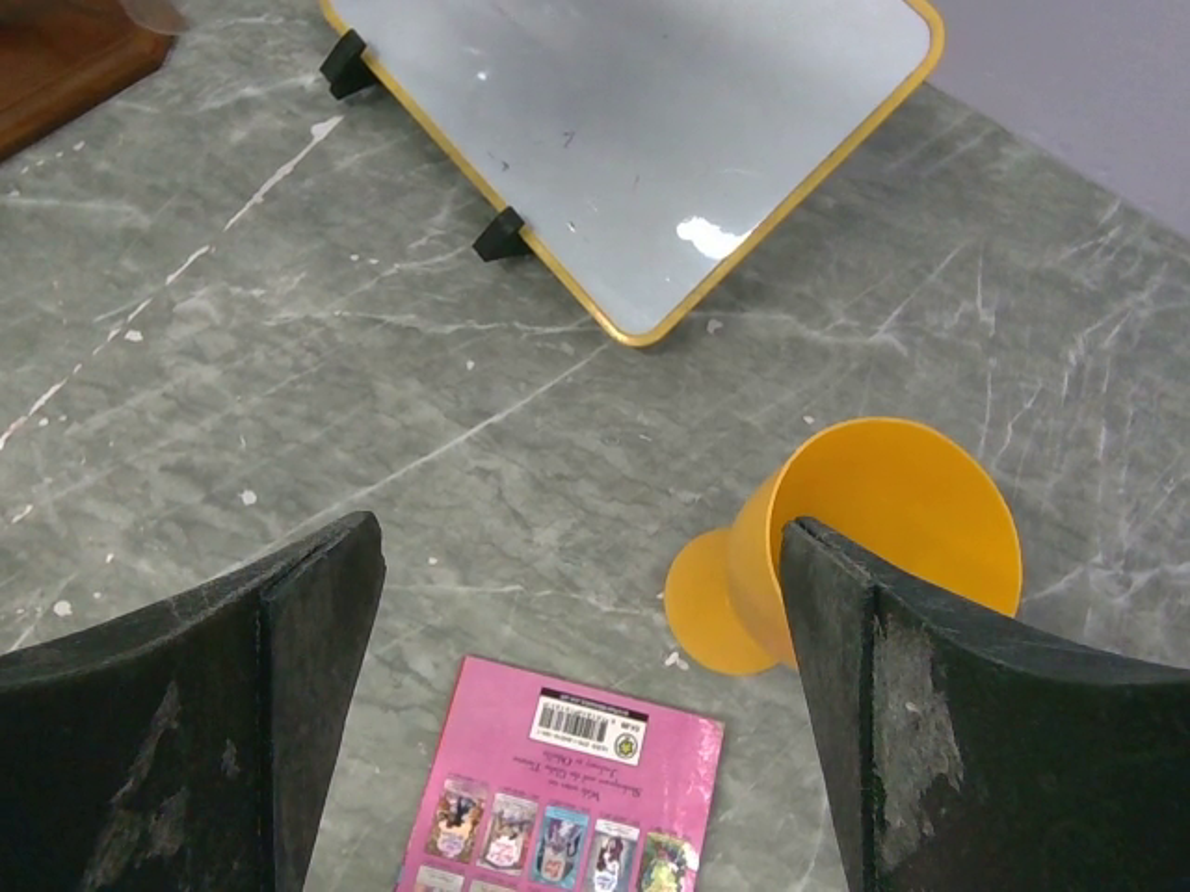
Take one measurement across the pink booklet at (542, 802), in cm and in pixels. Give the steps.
Real size ≈ 12.7 cm
Endpoints: (431, 773), (701, 844)
Size in pixels = sqrt((701 - 431)^2 + (844 - 773)^2) = 279 px
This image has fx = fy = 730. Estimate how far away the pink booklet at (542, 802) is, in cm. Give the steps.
Depth = focal length * real size / size in pixels = 730 * 12.7 / 279 = 33.2 cm
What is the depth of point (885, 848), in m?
0.098
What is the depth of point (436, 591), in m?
0.361
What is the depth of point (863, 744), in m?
0.106
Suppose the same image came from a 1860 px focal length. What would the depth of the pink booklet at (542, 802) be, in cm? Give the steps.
Depth = focal length * real size / size in pixels = 1860 * 12.7 / 279 = 84.7 cm
